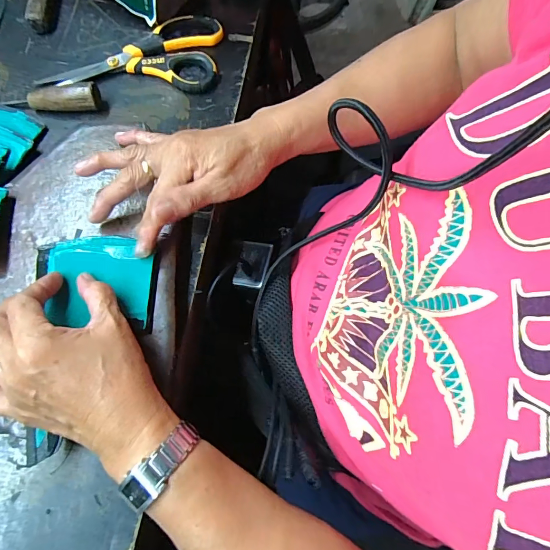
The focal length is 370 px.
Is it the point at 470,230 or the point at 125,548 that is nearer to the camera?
the point at 470,230

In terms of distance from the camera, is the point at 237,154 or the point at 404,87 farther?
the point at 404,87

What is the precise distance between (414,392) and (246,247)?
0.228m

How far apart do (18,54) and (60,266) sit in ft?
0.898

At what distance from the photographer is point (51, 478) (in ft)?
0.883

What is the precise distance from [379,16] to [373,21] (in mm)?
32

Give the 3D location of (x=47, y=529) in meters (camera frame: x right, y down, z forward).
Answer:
(-0.161, 0.178, 0.259)

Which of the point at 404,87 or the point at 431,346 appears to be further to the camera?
the point at 404,87

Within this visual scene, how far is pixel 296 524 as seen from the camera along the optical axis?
0.792 ft

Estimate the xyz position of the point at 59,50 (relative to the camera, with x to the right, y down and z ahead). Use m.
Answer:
(-0.239, -0.248, 0.380)

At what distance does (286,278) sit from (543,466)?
0.221 m

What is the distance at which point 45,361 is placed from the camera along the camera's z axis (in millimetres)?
217

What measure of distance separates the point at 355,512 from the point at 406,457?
0.265 m

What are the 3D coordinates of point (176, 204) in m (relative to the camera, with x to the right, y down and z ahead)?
(-0.072, -0.051, 0.262)

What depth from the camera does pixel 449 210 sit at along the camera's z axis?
19.5 centimetres

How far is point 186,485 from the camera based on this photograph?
0.740ft

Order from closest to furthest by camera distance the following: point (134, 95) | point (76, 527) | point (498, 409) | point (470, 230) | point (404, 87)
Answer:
1. point (498, 409)
2. point (470, 230)
3. point (76, 527)
4. point (404, 87)
5. point (134, 95)

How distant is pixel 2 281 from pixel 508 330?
0.343m

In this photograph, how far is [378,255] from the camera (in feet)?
0.822

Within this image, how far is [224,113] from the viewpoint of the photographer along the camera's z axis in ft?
1.225

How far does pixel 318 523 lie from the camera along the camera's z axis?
250 mm

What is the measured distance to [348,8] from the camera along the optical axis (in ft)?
4.538

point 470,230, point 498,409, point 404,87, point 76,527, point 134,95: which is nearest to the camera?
point 498,409
